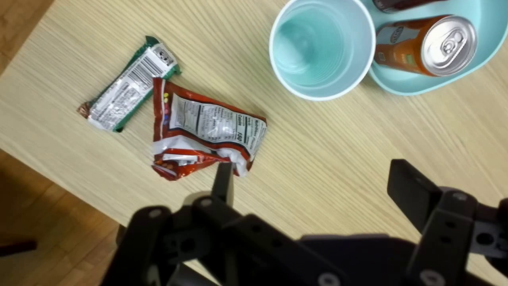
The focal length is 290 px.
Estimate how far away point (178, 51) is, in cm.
34.6
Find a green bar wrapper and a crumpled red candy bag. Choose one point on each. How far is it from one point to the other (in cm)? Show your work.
Green bar wrapper: at (131, 85), depth ≈ 32.9 cm
Crumpled red candy bag: at (210, 127), depth ≈ 32.6 cm
Offset across the image ≈ 10.2 cm
Depth offset = 32.9 - 32.6 = 0.3 cm
Straight-line distance = √(offset across the image² + depth offset²) = √(10.2² + 0.3²) = 10.2 cm
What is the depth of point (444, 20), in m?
0.262
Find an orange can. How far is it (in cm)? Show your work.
Pixel: (420, 46)
Opposite edges: (425, 18), (425, 75)
Apparent span = 75 - 18 = 57 px
Real span ≈ 5.3 cm
Distance = focal length × real span / apparent span = 290 × 5.3 / 57 = 27.0 cm
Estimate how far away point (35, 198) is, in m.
1.135
